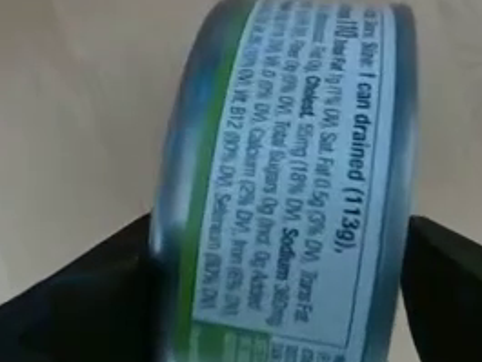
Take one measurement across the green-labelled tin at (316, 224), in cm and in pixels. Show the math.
Real size: about 3.7 cm
Edges: (158, 199), (404, 238)
Apparent size = sqrt((404 - 158)^2 + (238 - 199)^2) = 249 px
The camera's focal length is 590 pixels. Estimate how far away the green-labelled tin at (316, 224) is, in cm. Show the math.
Distance = focal length * real size / apparent size = 590 * 3.7 / 249 = 8.8 cm
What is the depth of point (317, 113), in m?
0.089
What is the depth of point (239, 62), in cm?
9.4
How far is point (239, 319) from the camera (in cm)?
8.5
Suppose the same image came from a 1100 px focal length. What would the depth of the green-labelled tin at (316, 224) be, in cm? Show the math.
Distance = focal length * real size / apparent size = 1100 * 3.7 / 249 = 16.3 cm
